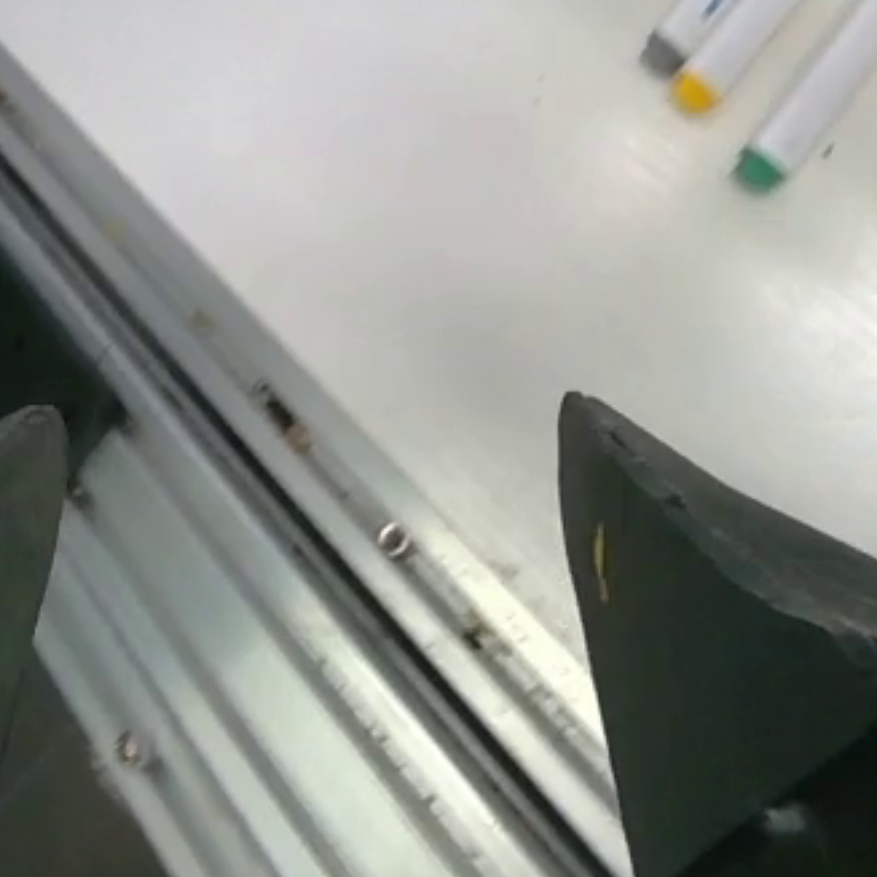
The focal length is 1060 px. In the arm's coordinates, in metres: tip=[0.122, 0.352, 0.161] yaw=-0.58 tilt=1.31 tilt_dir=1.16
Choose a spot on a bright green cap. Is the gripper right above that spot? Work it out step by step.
Bright green cap: at (754, 170)
Where the gripper would land: (627, 547)
Offset right in the image ~ 0.045 m
Offset up in the image ~ 0.086 m
Image right, in the arm's axes = (cos(yaw), sin(yaw)) = (cos(-0.58), sin(-0.58)) = (0.836, -0.548)
Image up, in the arm's axes = (-sin(yaw), cos(yaw)) = (0.548, 0.836)
Move = offset right * image right + offset up * image up = 0.045 * (0.836, -0.548) + 0.086 * (0.548, 0.836) = (0.085, 0.047) m
Goal = tip + move = (0.122, 0.352) + (0.085, 0.047) = (0.207, 0.399) m
Distance to move = sqrt(0.085**2 + 0.047**2) = 0.097 m
Lined up (within 0.02 m)? 0.097 >= 0.02, so no
